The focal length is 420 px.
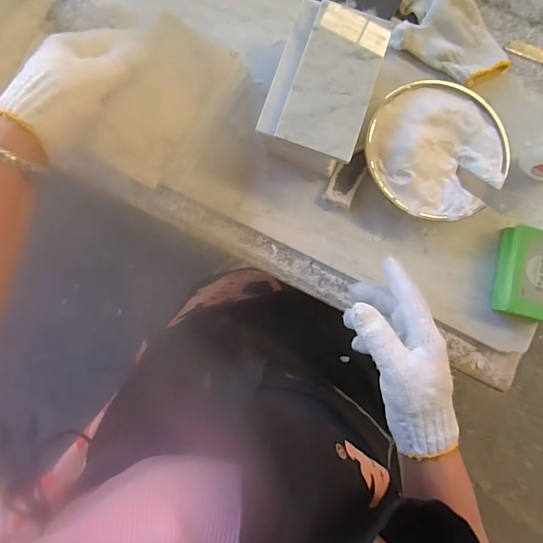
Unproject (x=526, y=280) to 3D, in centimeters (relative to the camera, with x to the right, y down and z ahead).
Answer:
(26.7, 0.6, 44.3)

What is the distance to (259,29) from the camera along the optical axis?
0.462 m

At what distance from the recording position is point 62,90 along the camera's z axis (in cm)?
31.5

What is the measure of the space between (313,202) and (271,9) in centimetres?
23.6

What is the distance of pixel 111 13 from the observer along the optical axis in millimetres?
449

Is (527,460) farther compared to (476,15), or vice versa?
(527,460)

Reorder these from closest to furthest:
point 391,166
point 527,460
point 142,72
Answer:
1. point 142,72
2. point 391,166
3. point 527,460

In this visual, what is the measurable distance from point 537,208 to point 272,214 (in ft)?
0.987

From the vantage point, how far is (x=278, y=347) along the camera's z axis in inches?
19.44

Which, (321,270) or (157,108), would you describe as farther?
(321,270)

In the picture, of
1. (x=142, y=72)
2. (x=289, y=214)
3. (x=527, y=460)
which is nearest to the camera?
(x=142, y=72)

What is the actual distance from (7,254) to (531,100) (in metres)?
0.573

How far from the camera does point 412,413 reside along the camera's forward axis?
355 mm

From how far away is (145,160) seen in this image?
376mm

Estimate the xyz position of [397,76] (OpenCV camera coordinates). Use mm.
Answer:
(145, -224, 458)

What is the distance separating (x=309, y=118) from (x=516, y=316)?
31.3 centimetres

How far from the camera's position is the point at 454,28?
0.451 m

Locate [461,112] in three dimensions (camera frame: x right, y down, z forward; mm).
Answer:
(201, -169, 426)

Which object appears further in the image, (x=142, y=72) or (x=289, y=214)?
(x=289, y=214)

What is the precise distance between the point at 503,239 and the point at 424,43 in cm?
23.9

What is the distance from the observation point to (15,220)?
32.6cm

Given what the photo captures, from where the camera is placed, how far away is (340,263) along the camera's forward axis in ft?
1.510

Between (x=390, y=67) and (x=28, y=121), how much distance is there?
1.215 ft
